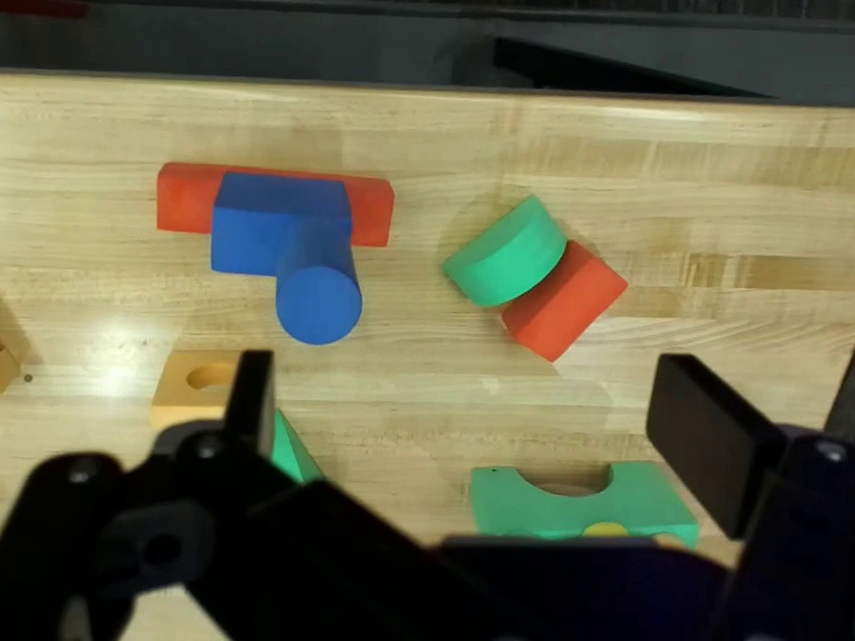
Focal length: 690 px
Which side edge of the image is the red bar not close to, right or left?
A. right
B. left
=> A. right
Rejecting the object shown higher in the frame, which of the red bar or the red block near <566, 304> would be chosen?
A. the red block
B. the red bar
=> A. the red block
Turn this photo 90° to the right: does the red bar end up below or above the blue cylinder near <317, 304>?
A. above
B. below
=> A. above
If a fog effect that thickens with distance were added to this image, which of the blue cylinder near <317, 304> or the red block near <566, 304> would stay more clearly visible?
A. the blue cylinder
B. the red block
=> A. the blue cylinder
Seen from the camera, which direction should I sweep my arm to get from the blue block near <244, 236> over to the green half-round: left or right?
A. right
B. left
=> A. right
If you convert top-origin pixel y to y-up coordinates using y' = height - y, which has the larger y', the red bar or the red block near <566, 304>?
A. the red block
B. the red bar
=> B. the red bar
